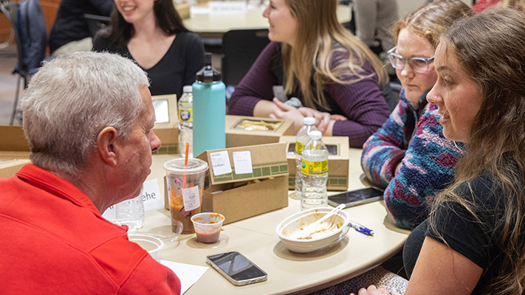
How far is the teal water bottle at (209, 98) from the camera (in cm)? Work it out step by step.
Endpoints: (208, 53), (208, 150)
Actual size ≈ 31.0 cm
Apparent size = 150 − 53 = 97 px
Focal length ≈ 710 px
Depth = focal length × actual size / apparent size = 710 × 31.0 / 97 = 226.9 cm
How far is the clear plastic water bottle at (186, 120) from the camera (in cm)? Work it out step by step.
Endpoints: (185, 86), (185, 152)
Actual size ≈ 23.4 cm
Apparent size = 152 − 86 = 66 px
Depth = focal length × actual size / apparent size = 710 × 23.4 / 66 = 251.7 cm
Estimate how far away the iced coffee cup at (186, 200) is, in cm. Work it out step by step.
Endpoints: (195, 158), (183, 233)
Actual size ≈ 20.1 cm
Apparent size = √((195 − 183)² + (233 − 158)²) = 76 px
Depth = focal length × actual size / apparent size = 710 × 20.1 / 76 = 187.8 cm
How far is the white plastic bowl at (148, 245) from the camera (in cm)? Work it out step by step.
Endpoints: (128, 235), (157, 257)
Actual size ≈ 9.4 cm
Apparent size = √((157 − 128)² + (257 − 235)²) = 36 px
Depth = focal length × actual size / apparent size = 710 × 9.4 / 36 = 185.4 cm
